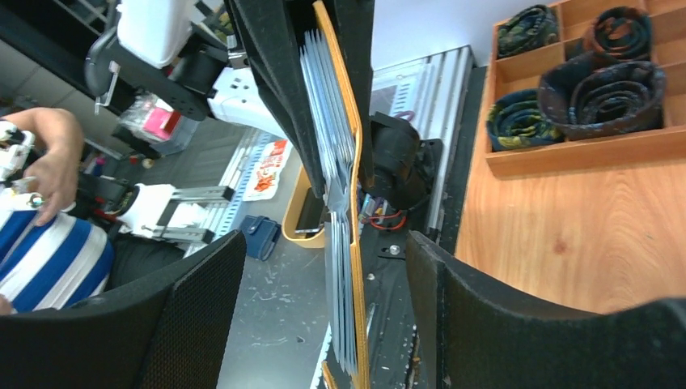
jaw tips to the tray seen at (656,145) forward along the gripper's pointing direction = 18.0 centimetres
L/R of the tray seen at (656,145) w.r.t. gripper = right
